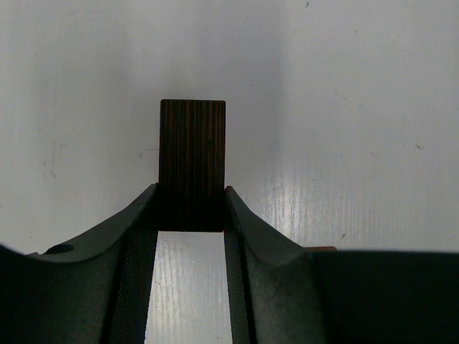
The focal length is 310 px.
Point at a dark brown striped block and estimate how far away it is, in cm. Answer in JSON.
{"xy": [193, 125], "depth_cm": 14.0}
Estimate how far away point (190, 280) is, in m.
0.23
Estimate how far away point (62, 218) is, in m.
0.23
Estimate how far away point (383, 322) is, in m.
0.03
